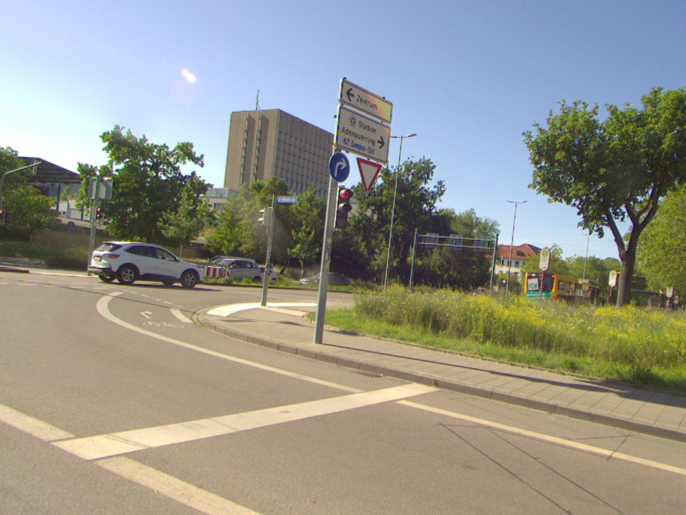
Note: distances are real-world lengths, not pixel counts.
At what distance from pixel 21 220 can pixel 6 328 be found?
39.3 metres

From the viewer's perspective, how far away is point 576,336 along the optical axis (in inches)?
508

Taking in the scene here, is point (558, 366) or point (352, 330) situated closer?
point (558, 366)

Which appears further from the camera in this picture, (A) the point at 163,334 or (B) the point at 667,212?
(B) the point at 667,212

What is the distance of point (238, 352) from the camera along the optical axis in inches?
429

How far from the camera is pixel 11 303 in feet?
45.7

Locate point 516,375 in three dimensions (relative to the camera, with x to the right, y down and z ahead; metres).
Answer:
(3.19, 2.08, 10.48)

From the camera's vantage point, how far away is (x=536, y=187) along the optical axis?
86.4 ft

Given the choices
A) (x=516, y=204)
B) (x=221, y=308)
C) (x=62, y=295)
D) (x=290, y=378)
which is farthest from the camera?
(x=516, y=204)

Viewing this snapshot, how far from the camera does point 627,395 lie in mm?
9559

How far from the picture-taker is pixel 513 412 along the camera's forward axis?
26.6 ft

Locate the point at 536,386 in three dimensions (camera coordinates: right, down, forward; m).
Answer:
(3.31, 2.11, 9.70)

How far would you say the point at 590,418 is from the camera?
8.07m

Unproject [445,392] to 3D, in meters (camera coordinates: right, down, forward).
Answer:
(1.63, 2.04, 9.05)

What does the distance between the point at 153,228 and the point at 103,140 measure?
11555mm

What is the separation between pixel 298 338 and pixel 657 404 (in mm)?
7146

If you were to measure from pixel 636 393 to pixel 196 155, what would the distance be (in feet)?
173

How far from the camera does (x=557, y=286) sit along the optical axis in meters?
42.9

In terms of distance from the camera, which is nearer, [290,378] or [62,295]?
[290,378]

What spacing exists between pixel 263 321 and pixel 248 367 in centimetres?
635

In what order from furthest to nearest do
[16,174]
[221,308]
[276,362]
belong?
[16,174], [221,308], [276,362]

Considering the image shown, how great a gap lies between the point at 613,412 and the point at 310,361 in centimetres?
517

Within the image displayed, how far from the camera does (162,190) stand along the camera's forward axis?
52306mm
